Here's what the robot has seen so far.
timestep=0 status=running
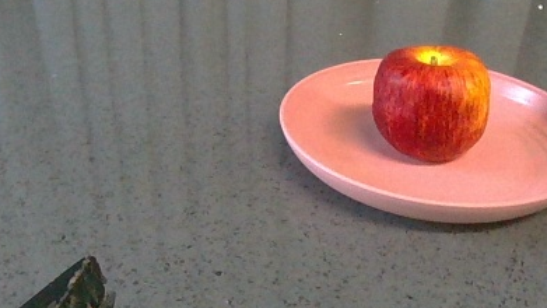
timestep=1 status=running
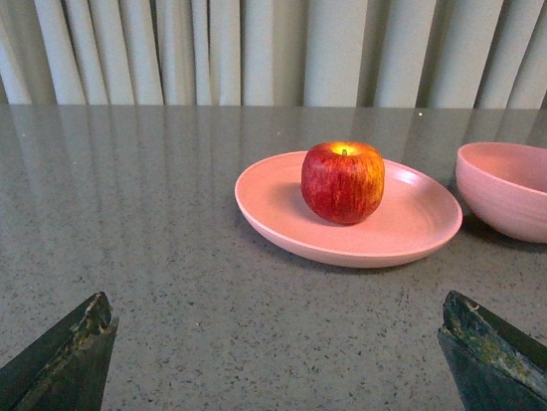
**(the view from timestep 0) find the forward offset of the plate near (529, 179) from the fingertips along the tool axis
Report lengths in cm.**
19.9

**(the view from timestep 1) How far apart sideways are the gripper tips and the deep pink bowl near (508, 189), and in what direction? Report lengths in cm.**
right by 19.8

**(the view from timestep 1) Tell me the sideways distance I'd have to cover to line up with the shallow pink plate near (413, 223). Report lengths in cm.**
right by 14.9

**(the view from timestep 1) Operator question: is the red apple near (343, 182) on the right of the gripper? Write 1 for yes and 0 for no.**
1

